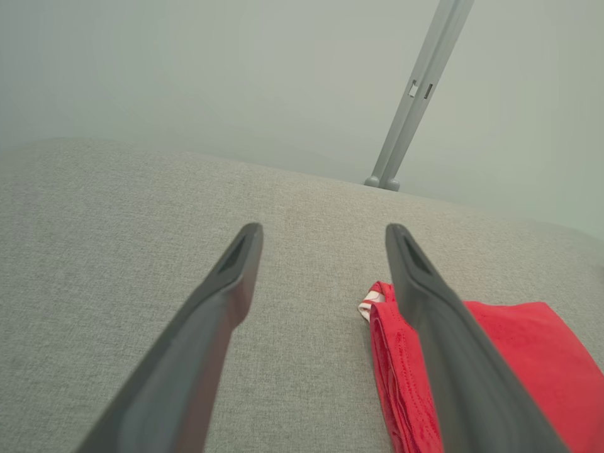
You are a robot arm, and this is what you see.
Query: depth of the spot at (335, 116) relative to the spot at (65, 281), how much more
Give it in cm.
Result: 45.8 cm
Query: Compute the depth of the spot at (307, 203) in camera coordinates. Give it in cm.
Result: 39.9 cm
Query: Which is closer: the spot at (189, 58), the spot at (286, 326)?
Result: the spot at (286, 326)
